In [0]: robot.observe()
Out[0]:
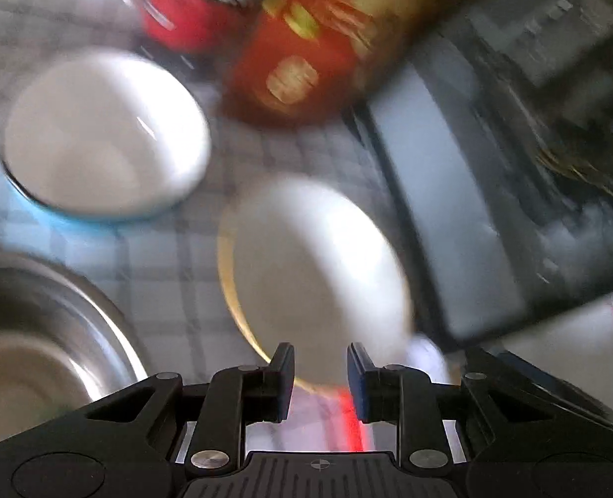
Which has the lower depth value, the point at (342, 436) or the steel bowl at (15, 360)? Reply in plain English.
Of the point at (342, 436) and the steel bowl at (15, 360), the camera is closer to the steel bowl at (15, 360).
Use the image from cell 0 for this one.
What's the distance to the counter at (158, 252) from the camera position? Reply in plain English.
The range from the camera to the counter at (158, 252) is 25.9 centimeters.
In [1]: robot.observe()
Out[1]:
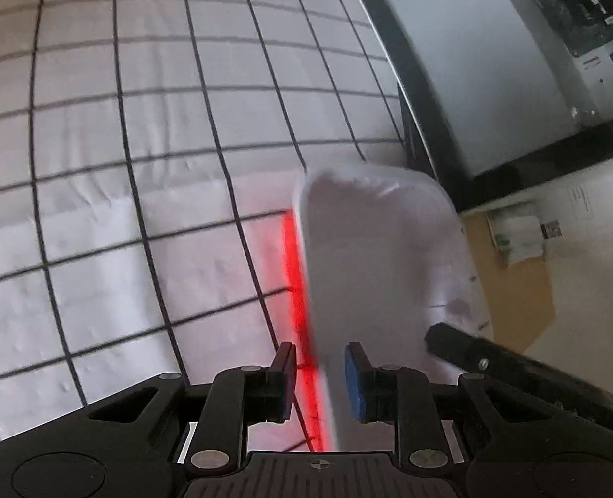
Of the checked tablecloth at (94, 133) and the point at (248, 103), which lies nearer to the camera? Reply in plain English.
Of the checked tablecloth at (94, 133) and the point at (248, 103), nearest the camera position is the checked tablecloth at (94, 133).
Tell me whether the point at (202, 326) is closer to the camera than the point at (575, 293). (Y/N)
Y
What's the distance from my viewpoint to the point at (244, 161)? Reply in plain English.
The range from the camera to the point at (244, 161) is 16.7 centimeters.
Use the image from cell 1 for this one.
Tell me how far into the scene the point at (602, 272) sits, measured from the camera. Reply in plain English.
The distance from the camera to the point at (602, 272) is 30.5 centimeters.
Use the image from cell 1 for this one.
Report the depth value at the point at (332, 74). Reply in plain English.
The point at (332, 74) appears at a camera distance of 21.2 centimeters.
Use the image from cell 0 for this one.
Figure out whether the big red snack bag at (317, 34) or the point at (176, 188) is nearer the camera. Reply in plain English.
Out of the point at (176, 188) and the big red snack bag at (317, 34), closest to the camera is the point at (176, 188).
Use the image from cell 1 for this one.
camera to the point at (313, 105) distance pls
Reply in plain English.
The depth at the point at (313, 105) is 19.7 centimeters.
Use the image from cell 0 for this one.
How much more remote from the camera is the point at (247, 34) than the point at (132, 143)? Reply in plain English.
The extra depth of the point at (247, 34) over the point at (132, 143) is 5.2 centimeters.
